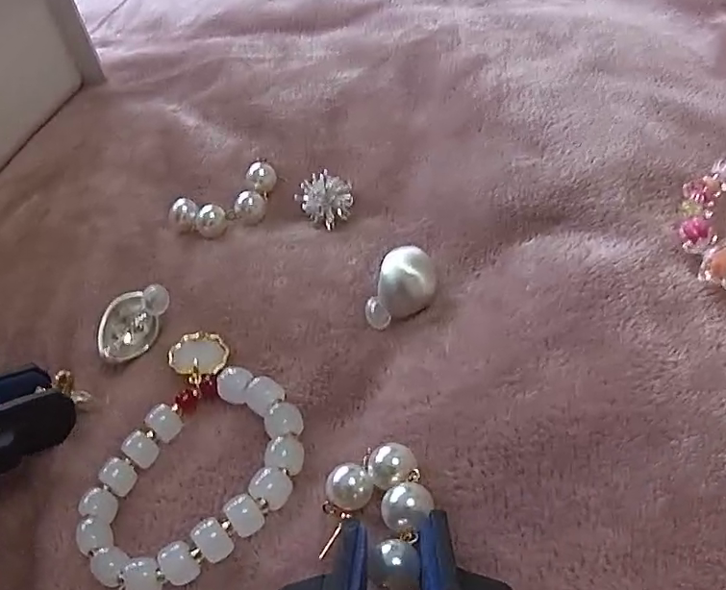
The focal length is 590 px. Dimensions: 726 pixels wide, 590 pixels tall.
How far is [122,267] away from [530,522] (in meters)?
0.164

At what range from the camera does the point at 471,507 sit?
0.404 ft

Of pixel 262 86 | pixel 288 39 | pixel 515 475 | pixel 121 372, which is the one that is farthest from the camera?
pixel 288 39

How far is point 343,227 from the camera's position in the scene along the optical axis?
19.8cm

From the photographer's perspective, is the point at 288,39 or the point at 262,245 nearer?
the point at 262,245

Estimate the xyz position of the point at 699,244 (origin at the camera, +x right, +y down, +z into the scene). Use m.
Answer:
(0.095, -0.017, 0.148)

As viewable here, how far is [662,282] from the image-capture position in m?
0.145

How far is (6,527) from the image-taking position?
0.465 feet

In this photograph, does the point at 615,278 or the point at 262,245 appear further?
the point at 262,245

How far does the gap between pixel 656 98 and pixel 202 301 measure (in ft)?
0.591

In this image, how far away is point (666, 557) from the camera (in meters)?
0.100

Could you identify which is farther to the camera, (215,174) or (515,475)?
(215,174)

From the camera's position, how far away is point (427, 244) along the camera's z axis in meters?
0.184

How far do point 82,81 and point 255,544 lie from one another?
32.5cm

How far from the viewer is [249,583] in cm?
12.4

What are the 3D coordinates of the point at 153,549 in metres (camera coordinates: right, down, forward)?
(-0.055, 0.063, 0.135)

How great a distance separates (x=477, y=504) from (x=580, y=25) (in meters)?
0.231

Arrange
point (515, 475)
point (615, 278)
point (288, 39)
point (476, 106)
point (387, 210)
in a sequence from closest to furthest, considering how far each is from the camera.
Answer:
point (515, 475) → point (615, 278) → point (387, 210) → point (476, 106) → point (288, 39)

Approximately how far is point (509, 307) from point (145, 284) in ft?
0.401

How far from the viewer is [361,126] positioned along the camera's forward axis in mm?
230

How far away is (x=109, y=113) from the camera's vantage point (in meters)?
0.294

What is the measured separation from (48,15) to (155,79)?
3.36 inches

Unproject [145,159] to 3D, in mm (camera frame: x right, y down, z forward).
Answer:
(-97, -63, 248)
